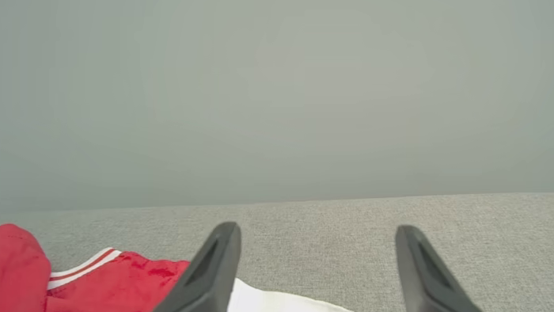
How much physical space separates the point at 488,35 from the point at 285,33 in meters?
0.278

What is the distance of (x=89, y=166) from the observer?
699 millimetres

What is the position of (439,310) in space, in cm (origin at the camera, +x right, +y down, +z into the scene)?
(3.3, 3.1, 7.3)

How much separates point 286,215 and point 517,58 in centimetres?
40.6

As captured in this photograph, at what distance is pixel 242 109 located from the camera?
0.617 m

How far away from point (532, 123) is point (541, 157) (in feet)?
0.214

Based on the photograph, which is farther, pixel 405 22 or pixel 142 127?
pixel 142 127

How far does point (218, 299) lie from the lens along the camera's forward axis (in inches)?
3.26

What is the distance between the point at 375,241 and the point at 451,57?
34.1cm

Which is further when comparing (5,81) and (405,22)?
(5,81)

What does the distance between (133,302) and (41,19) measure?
0.503 m

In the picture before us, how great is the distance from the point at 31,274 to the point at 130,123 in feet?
1.304

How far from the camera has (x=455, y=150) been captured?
0.600 meters

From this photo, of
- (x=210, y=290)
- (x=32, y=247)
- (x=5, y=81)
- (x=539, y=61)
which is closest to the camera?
(x=210, y=290)

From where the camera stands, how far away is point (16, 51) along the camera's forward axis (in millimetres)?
627

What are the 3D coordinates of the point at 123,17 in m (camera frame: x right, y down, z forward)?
(-0.215, -0.193, 0.583)

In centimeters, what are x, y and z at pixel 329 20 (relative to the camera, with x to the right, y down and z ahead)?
(7.2, -18.2, 54.7)

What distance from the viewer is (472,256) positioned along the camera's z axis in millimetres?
296

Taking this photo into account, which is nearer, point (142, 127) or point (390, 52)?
point (390, 52)

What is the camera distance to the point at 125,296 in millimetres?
278

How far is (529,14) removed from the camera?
0.509 m

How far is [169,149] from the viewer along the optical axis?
0.662m

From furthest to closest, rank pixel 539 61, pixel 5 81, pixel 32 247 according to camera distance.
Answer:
pixel 5 81 → pixel 539 61 → pixel 32 247
